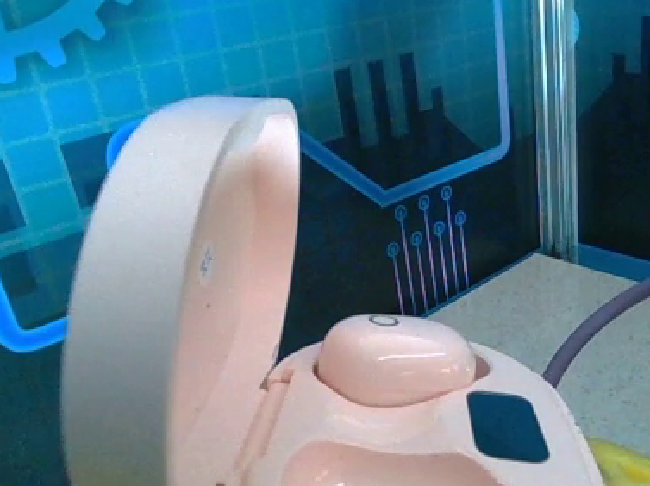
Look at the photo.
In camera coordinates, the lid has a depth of 5.3 centimeters.
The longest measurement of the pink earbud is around 2.1 centimeters.
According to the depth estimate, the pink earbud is 8.5 centimeters from the camera.
